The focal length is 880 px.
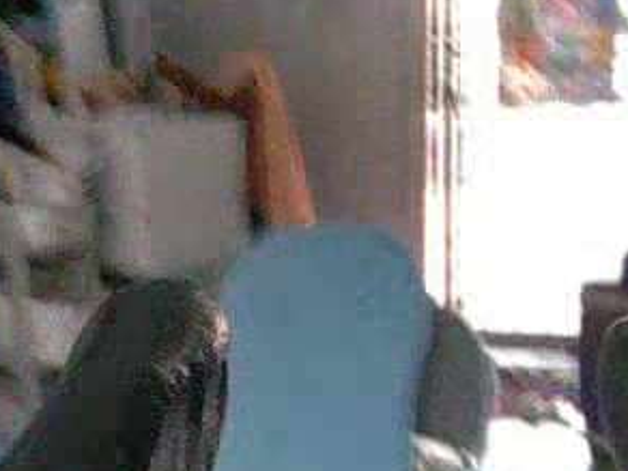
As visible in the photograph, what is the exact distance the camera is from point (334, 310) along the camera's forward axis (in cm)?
103.9

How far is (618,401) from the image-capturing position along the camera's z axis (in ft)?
0.327

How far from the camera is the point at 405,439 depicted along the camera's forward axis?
38.84 inches

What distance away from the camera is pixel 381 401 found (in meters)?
0.990

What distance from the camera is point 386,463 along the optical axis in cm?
97.6
